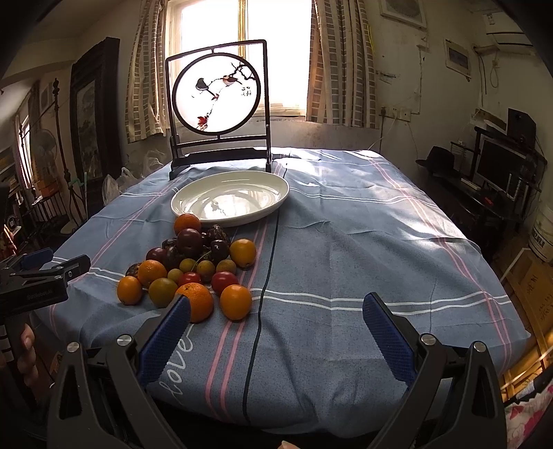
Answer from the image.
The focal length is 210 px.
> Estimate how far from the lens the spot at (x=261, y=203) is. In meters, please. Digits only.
0.438
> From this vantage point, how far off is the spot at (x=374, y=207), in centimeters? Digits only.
42.7
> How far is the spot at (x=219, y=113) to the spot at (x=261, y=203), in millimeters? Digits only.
415
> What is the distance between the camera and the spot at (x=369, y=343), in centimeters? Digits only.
17.6
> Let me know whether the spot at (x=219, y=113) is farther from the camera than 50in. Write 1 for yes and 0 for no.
0
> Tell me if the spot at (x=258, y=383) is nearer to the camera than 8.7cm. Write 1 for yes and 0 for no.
0
